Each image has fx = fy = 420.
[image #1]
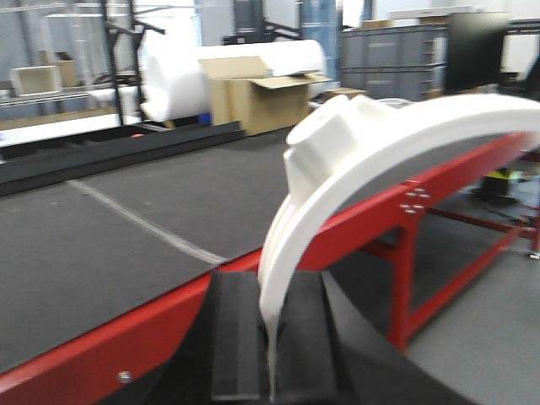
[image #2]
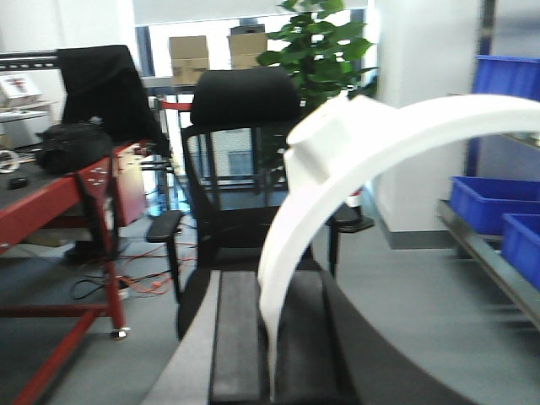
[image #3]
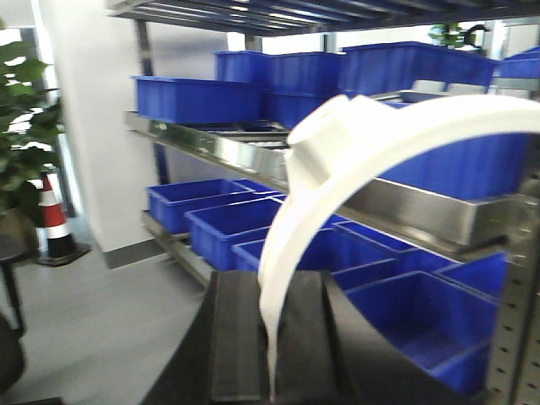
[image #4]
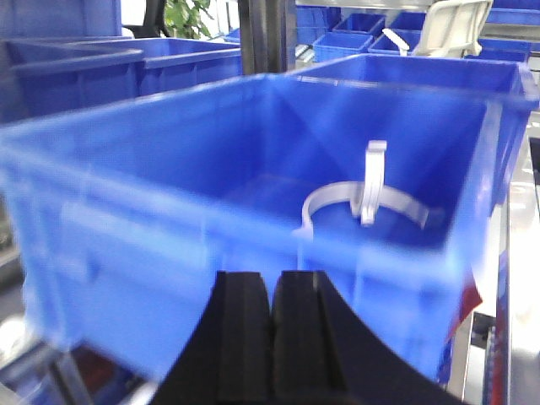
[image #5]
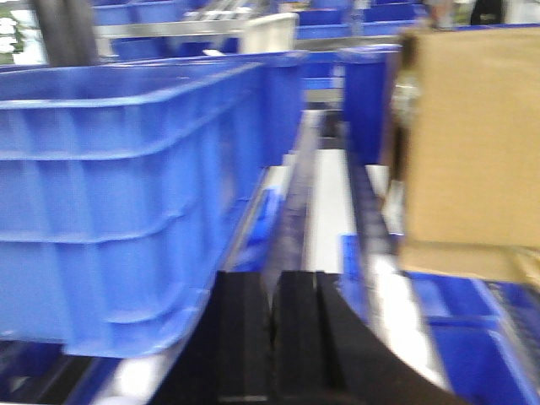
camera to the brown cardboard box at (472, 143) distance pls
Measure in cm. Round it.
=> 30
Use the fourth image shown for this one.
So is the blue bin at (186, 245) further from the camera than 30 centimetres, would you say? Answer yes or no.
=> No
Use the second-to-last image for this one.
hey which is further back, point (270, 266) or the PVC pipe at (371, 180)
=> PVC pipe at (371, 180)
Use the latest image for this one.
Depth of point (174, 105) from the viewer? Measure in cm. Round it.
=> 26
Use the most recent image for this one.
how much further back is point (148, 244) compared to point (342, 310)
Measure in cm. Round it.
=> 16
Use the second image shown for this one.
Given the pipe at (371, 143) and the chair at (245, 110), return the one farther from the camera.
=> chair
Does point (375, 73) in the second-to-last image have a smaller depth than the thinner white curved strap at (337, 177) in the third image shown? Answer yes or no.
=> No
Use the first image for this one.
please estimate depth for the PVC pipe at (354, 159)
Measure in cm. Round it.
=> 9
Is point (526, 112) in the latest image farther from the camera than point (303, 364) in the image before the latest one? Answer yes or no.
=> Yes
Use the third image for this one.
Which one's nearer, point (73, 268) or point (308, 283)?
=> point (308, 283)
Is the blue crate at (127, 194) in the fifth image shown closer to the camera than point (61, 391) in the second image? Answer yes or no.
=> Yes
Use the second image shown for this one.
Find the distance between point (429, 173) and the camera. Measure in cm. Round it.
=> 234
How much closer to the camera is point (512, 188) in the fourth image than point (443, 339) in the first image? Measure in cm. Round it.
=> 178
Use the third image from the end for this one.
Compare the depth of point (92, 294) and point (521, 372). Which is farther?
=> point (92, 294)
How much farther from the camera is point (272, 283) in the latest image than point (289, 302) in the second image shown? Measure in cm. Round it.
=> 23
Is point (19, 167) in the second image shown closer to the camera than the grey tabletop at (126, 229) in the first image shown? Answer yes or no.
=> No
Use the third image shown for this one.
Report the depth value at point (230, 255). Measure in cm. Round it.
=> 156
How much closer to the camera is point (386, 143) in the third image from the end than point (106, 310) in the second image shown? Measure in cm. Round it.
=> 186
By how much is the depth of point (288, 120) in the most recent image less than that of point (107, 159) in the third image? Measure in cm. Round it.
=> 175
